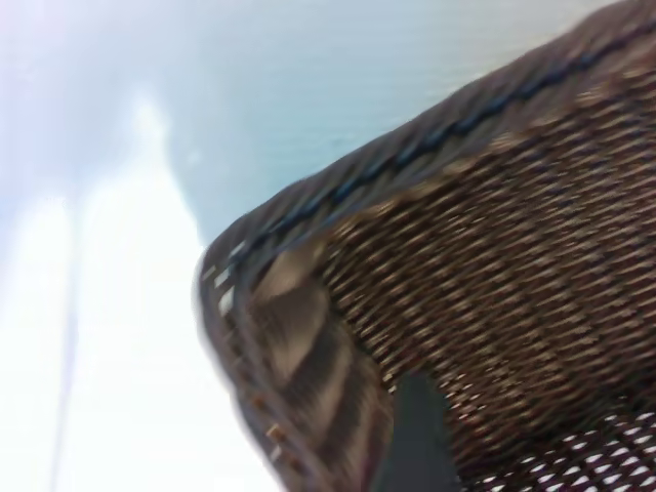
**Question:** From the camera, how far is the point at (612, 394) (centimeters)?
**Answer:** 24.9 cm.

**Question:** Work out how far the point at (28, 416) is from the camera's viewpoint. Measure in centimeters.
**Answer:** The depth is 24.4 cm.

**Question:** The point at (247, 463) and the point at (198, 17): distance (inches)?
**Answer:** It's about 7.9 in.

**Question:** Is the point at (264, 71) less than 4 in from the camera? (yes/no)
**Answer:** no

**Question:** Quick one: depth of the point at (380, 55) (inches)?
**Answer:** The camera is 8.7 in from the point at (380, 55).

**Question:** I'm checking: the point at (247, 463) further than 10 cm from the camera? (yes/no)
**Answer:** yes

